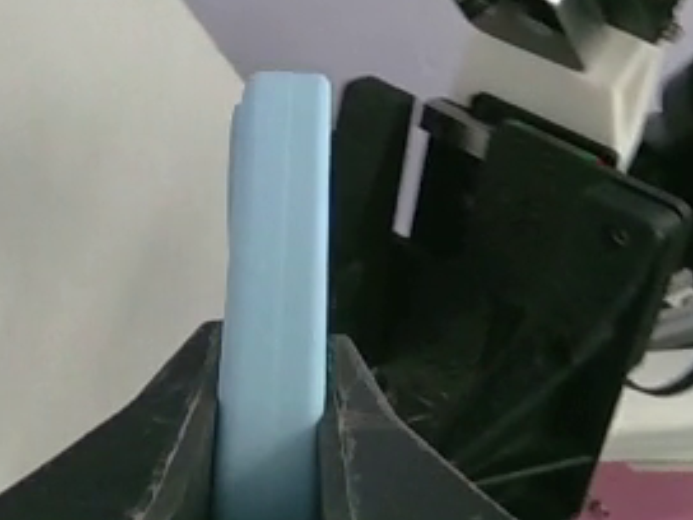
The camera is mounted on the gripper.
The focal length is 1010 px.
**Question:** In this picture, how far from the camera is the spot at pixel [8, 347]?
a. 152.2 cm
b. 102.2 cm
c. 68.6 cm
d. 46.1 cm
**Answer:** d

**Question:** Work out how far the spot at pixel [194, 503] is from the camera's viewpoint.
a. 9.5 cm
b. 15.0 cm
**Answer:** a

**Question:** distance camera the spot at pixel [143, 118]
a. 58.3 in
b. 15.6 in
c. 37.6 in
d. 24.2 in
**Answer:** d

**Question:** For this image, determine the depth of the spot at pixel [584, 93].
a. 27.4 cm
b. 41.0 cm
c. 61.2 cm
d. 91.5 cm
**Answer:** a

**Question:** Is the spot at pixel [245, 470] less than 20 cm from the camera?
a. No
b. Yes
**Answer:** b

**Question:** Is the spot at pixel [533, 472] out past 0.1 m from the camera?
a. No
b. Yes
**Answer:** b

